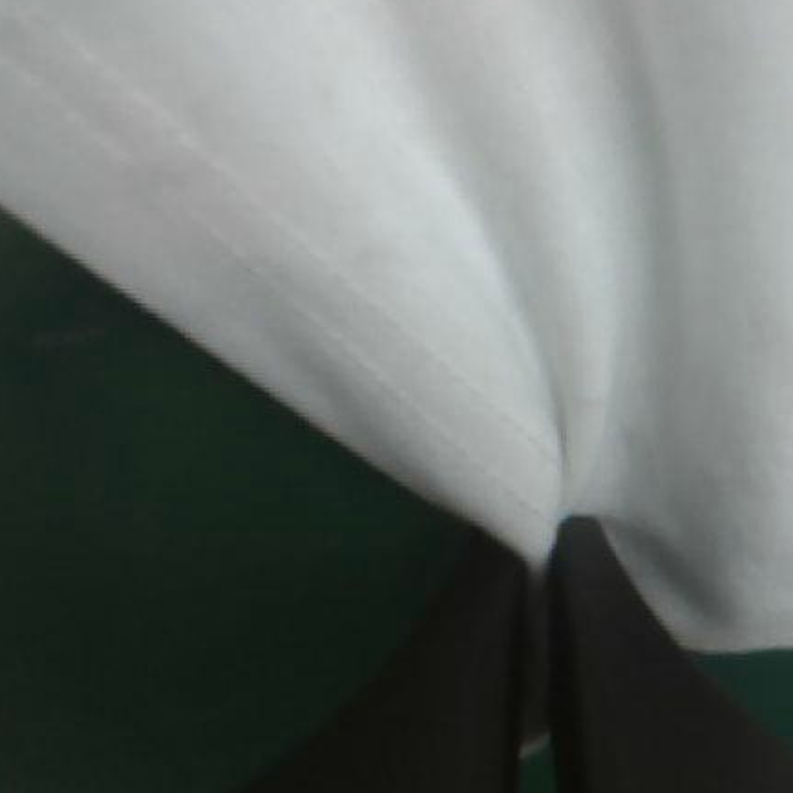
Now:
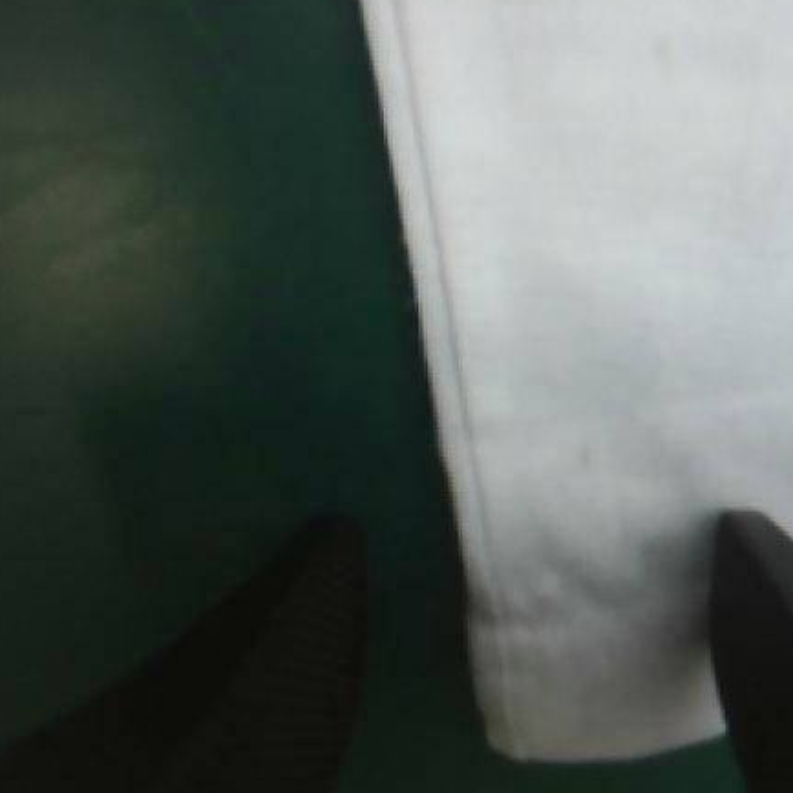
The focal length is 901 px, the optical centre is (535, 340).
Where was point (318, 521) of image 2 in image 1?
on the gripper
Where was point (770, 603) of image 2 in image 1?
on the gripper
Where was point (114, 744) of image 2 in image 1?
on the gripper
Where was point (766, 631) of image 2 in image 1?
on the gripper
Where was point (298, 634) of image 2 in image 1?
on the gripper
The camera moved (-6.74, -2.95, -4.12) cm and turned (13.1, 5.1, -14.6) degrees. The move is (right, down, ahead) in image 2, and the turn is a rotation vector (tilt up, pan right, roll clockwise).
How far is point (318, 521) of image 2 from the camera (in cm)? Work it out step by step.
Match in image 1: it moves with the camera, so can't triangulate
Depth ≈ 11.2 cm
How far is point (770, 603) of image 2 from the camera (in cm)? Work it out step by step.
Match in image 1: it moves with the camera, so can't triangulate
Depth ≈ 9.5 cm
